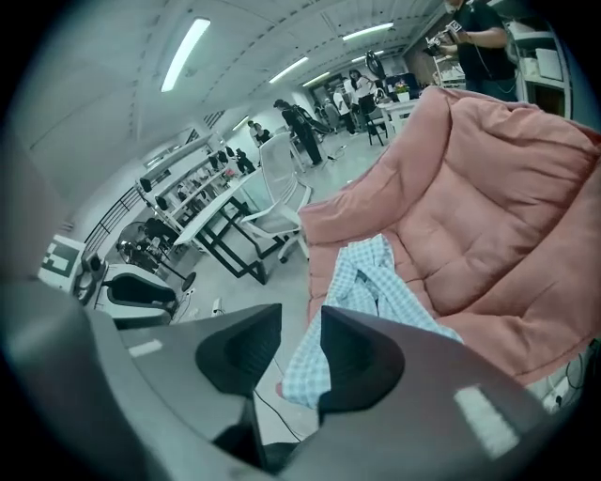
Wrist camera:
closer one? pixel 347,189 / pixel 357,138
Pixel 347,189.

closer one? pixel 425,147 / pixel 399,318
Pixel 399,318.

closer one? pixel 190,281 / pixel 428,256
Pixel 428,256.

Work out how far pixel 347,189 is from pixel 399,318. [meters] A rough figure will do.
Around 0.45 m.

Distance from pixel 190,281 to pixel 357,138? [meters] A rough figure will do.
Around 4.93 m.

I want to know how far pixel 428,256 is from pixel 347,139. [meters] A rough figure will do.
Around 4.27 m.

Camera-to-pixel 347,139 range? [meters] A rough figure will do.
Around 3.47 m.

